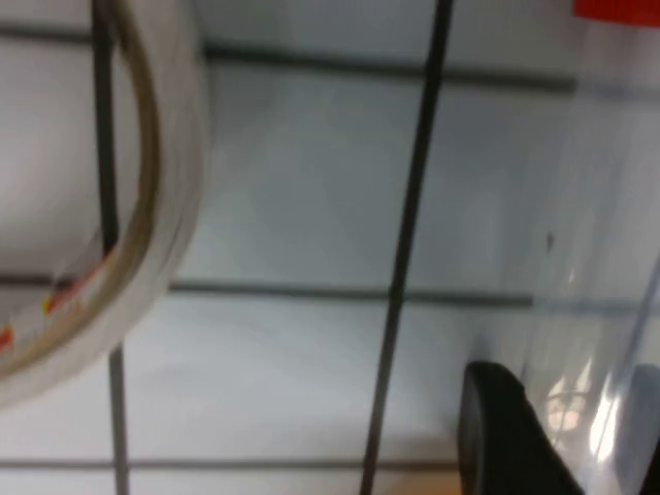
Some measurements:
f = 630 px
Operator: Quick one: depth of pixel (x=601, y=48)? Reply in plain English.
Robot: Seen from the camera, pixel (x=601, y=48) lies at a depth of 102 mm.
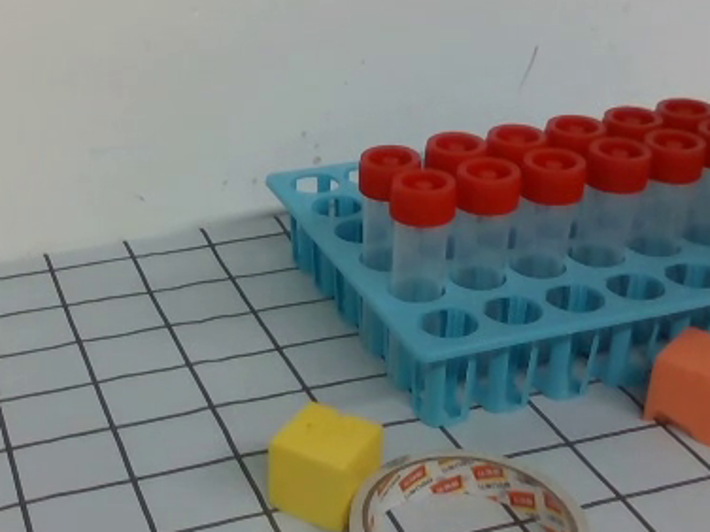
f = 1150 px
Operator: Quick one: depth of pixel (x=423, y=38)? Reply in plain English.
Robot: Seen from the camera, pixel (x=423, y=38) lies at a depth of 702 mm.
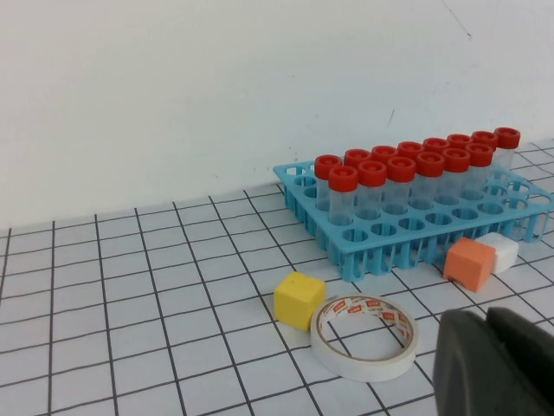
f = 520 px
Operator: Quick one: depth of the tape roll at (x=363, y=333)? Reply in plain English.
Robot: Seen from the camera, the tape roll at (x=363, y=333) lies at a depth of 477 mm.
